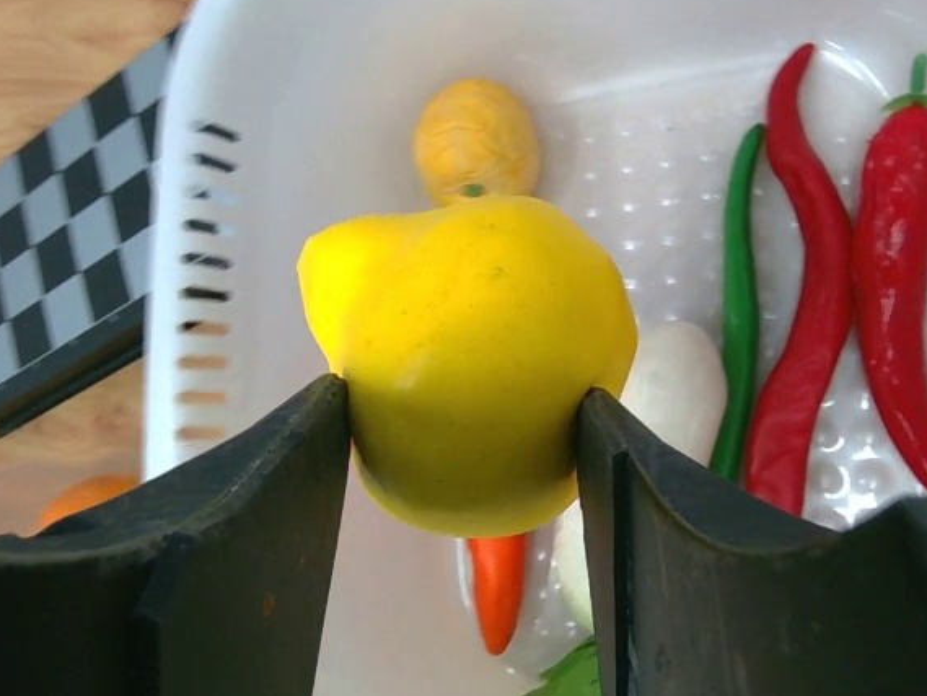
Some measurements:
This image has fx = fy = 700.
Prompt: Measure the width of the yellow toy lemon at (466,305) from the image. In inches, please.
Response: A grasp on the yellow toy lemon at (466,305) requires a jaw opening of about 2.2 in.

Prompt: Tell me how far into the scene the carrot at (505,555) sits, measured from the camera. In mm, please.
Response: The distance between the lens and the carrot at (505,555) is 303 mm.

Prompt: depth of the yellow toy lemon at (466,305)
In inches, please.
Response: The depth of the yellow toy lemon at (466,305) is 4.7 in.

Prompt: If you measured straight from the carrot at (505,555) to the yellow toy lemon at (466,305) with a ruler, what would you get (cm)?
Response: The straight-line distance between the carrot at (505,555) and the yellow toy lemon at (466,305) is 21.2 cm.

